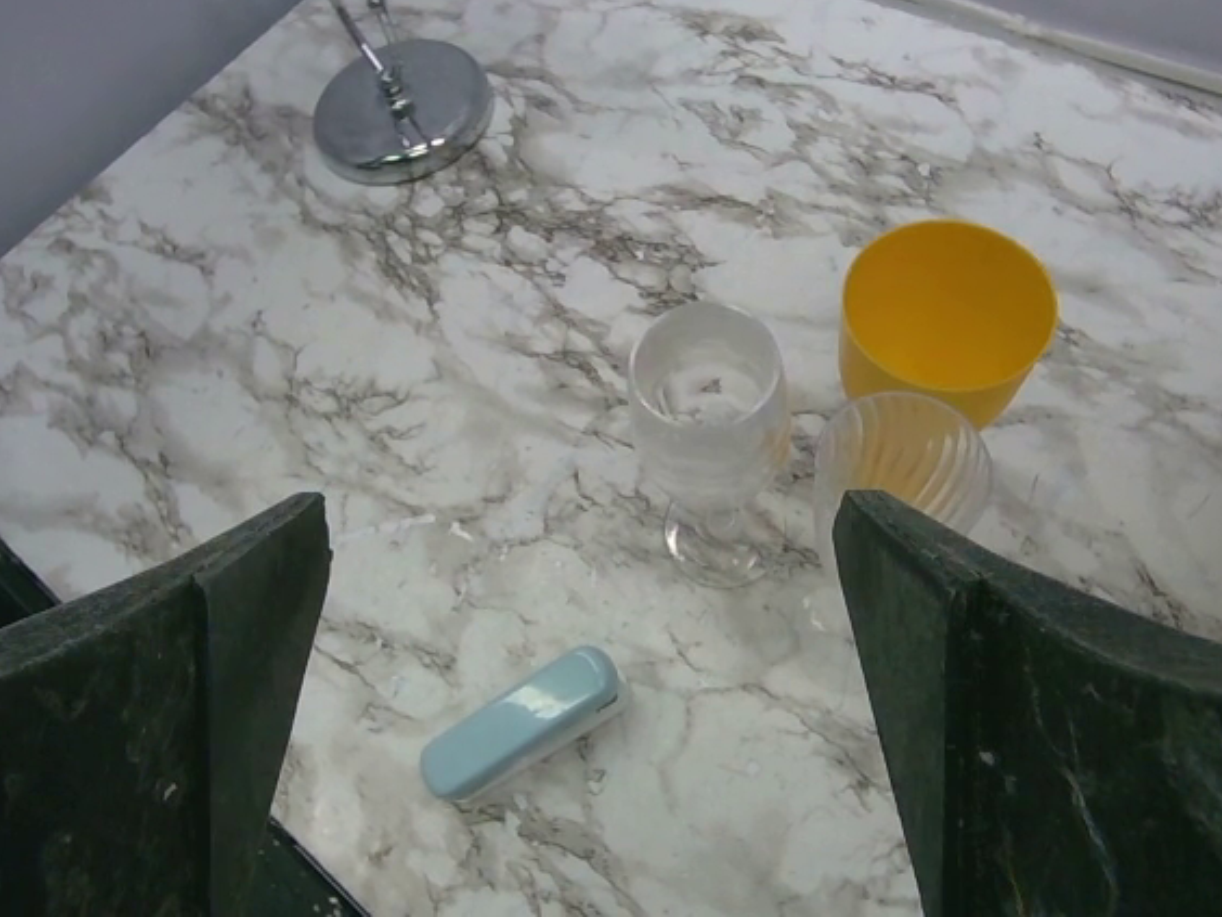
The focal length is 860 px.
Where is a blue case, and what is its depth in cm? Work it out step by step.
Position in the image: (557, 705)
Endpoints: (425, 783), (617, 668)
Apparent span = √((617 − 425)² + (783 − 668)²) = 224 px
Actual span ≈ 10.6 cm
Distance = focal length × actual span / apparent span = 860 × 10.6 / 224 = 40.7 cm
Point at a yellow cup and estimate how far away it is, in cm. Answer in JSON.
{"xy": [952, 311], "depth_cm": 37.5}
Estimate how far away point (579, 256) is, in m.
0.591
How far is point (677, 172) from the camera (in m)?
0.617
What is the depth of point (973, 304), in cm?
36.8
